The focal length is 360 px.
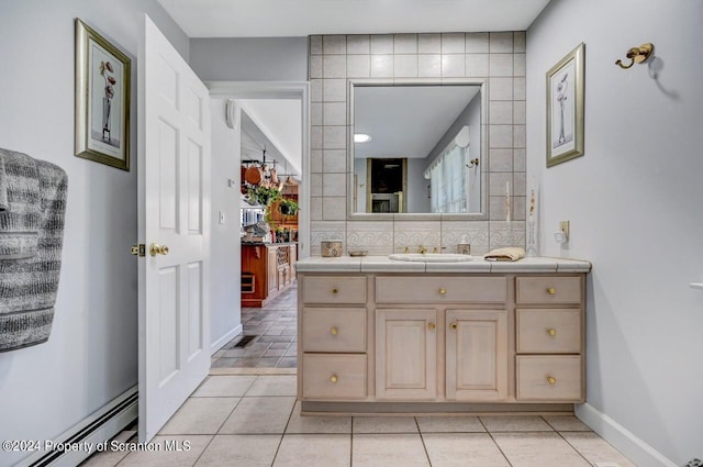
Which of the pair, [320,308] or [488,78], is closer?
[320,308]

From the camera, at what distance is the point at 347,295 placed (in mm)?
1831

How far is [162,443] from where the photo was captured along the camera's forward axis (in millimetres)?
1677

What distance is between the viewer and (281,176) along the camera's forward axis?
914cm

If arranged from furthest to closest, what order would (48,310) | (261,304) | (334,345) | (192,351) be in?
1. (261,304)
2. (192,351)
3. (334,345)
4. (48,310)

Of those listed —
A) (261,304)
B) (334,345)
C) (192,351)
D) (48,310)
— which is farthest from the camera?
(261,304)

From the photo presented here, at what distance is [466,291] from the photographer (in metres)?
1.82

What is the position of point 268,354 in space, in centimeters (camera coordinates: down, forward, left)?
(98, 290, 67)

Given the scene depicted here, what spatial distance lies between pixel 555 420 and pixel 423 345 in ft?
2.64

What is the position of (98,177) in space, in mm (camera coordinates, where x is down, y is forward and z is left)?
(-256, 1637, 1157)

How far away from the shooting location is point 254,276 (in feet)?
16.2

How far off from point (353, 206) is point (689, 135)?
1.67 metres

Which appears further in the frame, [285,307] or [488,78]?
[285,307]

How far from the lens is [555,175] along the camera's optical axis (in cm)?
208

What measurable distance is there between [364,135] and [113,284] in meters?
1.69

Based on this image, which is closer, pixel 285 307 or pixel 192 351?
pixel 192 351

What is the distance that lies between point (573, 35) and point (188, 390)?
9.53 ft

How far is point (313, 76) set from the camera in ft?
8.00

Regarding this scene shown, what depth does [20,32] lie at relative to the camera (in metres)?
1.26

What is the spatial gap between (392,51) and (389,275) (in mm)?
1554

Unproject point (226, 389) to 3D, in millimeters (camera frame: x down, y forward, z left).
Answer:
(977, 2244, 781)

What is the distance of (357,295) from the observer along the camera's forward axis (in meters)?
1.83

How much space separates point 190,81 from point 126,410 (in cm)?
182
